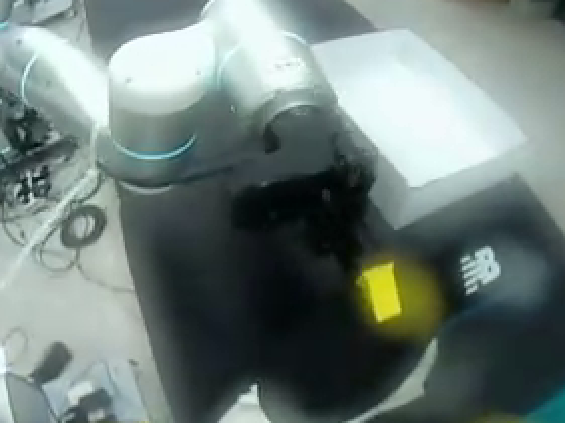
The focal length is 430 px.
Measure how far the spot at (x=517, y=309) and the spot at (x=1, y=208) are from each other. I need it in cm.

They're about 200.1 cm apart.

In terms of distance to the camera, which is greater: the spot at (x=533, y=160) or the spot at (x=517, y=309)?

The spot at (x=533, y=160) is further away.

I'm wondering how far the spot at (x=185, y=385) is from the spot at (x=240, y=268). I need it in cm.

18.5 cm

Could you estimate how far the spot at (x=1, y=208) is from the camera? I need it in cm.

Roughly 166.1 cm.

Depth order question: does the spot at (x=17, y=260) come after the spot at (x=254, y=345) going away from the camera?

Yes

How far into the scene is the spot at (x=240, y=268), counting from the camera? I need it in cm.

The spot at (x=240, y=268) sits about 61.3 cm away.

